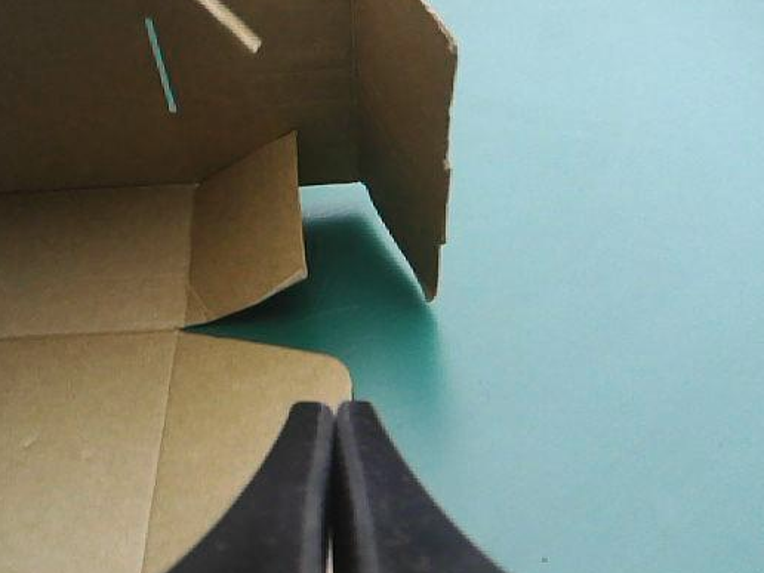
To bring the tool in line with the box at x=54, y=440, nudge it left.
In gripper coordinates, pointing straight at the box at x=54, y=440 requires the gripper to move down.
